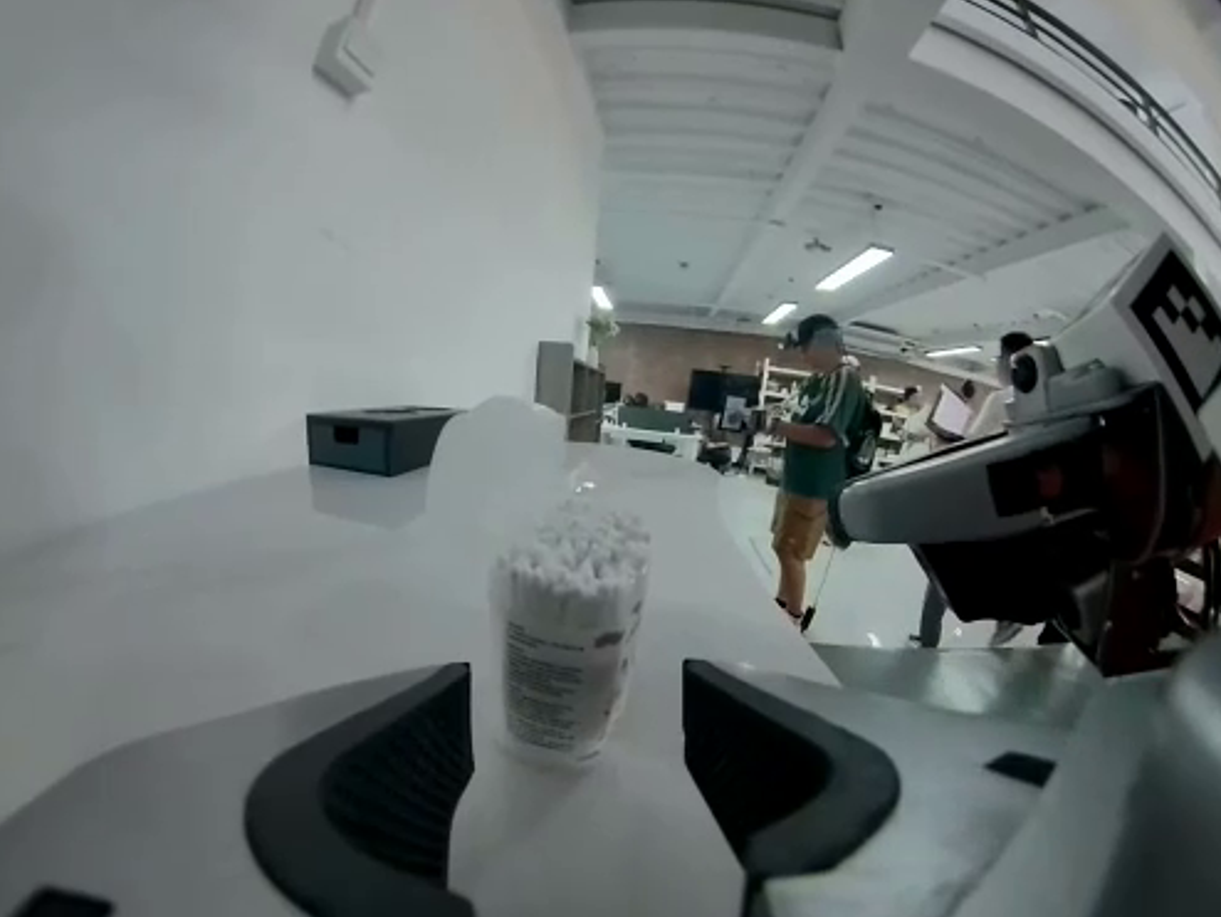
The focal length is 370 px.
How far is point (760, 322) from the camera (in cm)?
381.8
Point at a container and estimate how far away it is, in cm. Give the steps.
Location: (569, 638)
Edge pixels: (500, 618), (635, 631)
Span in pixels = √((635 - 500)² + (631 - 618)²) = 136 px
True span ≈ 3.6 cm
Depth = focal length · true span / span in pixels = 370 · 3.6 / 136 = 9.8 cm
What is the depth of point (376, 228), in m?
0.469
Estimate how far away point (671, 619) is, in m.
0.200
